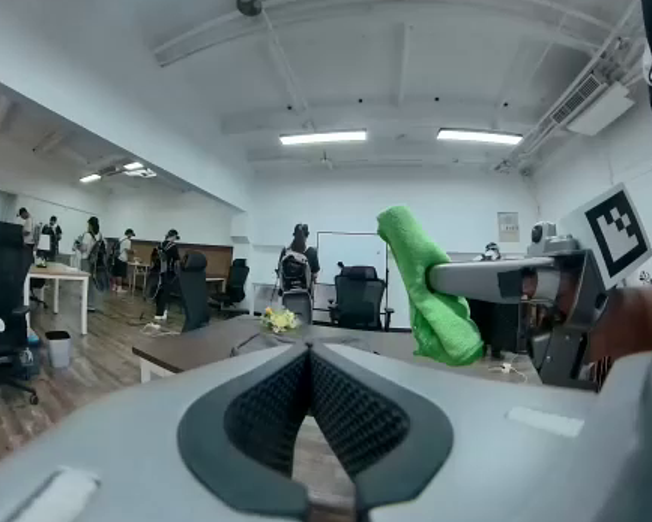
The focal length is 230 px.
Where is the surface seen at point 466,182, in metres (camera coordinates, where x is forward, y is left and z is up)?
(3.680, -2.605, 1.372)

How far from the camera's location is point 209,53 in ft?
5.770

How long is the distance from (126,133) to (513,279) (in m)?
2.898

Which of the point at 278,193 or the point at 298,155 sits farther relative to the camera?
the point at 278,193

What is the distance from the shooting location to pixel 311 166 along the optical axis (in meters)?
4.174

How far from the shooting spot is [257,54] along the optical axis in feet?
6.184

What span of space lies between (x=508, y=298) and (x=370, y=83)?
3.193m

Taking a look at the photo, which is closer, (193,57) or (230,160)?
(193,57)

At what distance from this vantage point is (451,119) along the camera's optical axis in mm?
2756

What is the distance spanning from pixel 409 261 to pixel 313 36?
109.57 inches

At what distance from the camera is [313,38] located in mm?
1726

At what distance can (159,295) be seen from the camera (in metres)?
3.298

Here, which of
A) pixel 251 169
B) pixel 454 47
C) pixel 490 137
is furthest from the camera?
pixel 251 169

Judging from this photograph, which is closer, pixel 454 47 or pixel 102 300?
pixel 454 47

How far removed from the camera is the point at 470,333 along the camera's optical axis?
17.4 centimetres

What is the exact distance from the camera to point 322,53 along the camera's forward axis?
193.1cm

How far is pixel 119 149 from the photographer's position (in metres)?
1.605

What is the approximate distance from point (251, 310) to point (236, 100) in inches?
139.61

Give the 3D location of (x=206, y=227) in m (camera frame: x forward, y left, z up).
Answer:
(4.521, 2.621, 0.695)

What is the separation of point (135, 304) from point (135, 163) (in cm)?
284.9

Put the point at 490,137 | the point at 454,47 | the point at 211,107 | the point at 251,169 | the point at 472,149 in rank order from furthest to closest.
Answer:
the point at 251,169 > the point at 472,149 > the point at 211,107 > the point at 490,137 > the point at 454,47

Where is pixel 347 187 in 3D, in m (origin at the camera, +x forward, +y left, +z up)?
(4.056, -0.419, 1.365)

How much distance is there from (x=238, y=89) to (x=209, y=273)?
3564 millimetres
